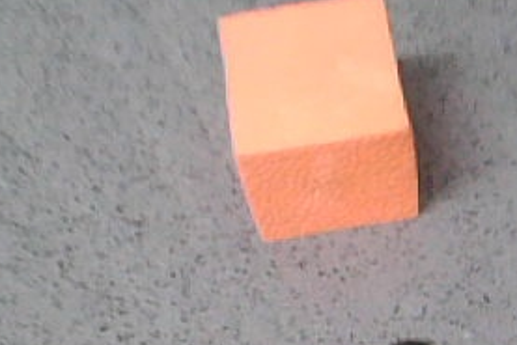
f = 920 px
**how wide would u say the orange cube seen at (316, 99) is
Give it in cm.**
Probably around 5.6 cm.

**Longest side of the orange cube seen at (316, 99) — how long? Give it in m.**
About 0.082 m, I think.

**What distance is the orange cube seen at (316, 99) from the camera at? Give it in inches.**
Depth: 11.9 in.

